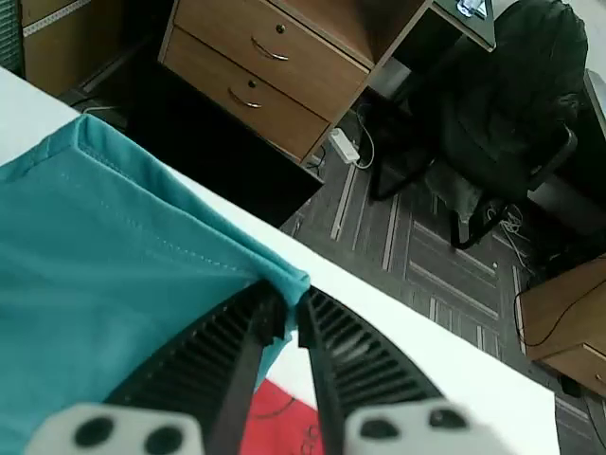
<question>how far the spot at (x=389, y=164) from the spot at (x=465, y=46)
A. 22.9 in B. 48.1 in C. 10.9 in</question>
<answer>A.</answer>
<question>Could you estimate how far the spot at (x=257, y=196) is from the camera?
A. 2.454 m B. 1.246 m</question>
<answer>B.</answer>
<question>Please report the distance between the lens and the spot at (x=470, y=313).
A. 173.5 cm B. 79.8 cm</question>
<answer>A.</answer>
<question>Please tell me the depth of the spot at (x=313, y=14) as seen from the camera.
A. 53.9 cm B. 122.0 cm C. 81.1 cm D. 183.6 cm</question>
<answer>B.</answer>
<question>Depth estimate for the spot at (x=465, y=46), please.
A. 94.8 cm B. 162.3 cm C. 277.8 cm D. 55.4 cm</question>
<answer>B.</answer>
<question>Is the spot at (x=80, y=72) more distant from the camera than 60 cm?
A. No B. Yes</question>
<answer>B.</answer>
